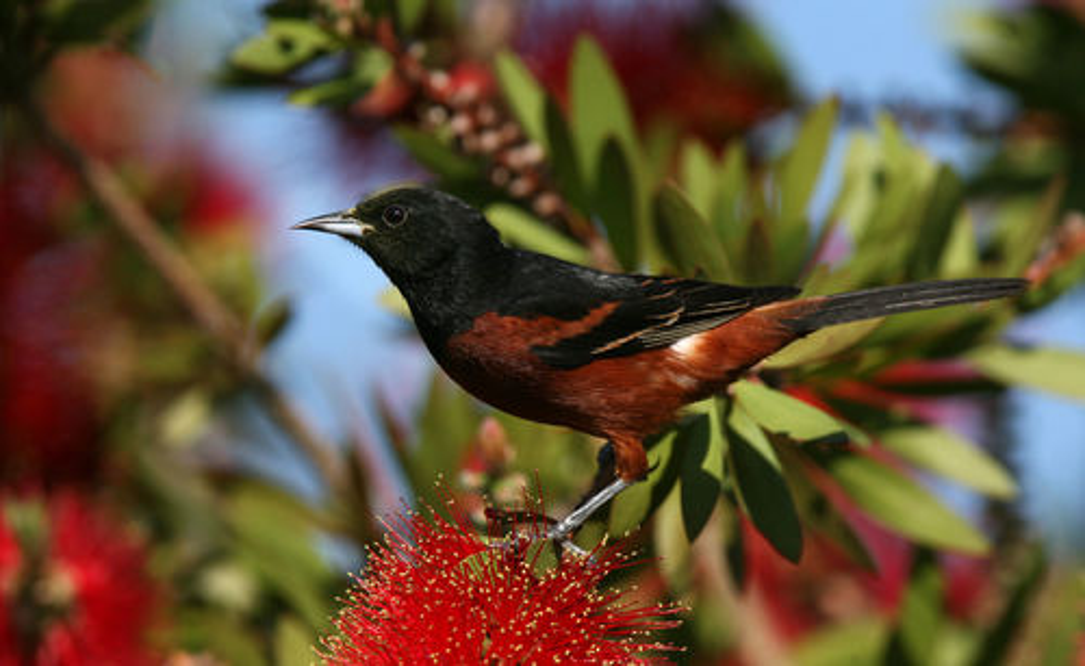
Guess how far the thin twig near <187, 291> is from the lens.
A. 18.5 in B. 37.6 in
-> A.
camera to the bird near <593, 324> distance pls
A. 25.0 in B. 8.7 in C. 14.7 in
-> C.
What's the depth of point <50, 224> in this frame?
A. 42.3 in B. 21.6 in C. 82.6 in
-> B.
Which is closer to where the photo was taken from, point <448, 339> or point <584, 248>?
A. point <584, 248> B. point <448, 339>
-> B.
